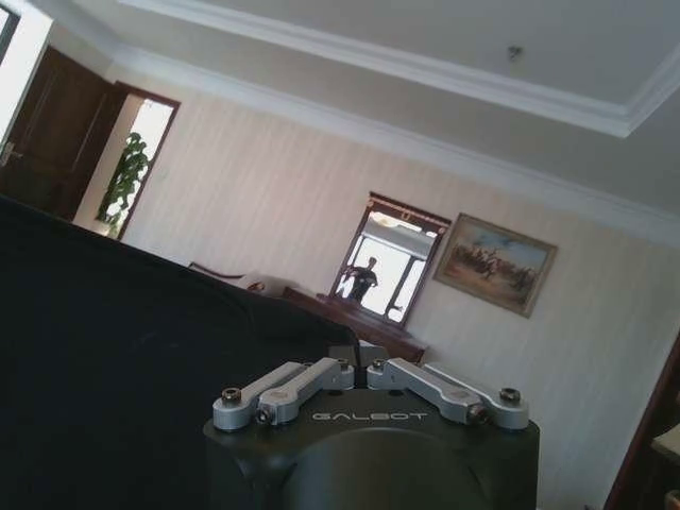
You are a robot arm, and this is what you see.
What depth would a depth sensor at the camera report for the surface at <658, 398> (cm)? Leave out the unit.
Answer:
283
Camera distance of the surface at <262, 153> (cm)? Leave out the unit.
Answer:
403
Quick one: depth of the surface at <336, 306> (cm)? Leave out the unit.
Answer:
324
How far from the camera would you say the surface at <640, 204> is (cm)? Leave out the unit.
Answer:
308
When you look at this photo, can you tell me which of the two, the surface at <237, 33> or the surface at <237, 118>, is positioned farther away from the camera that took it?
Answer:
surface at <237, 118>
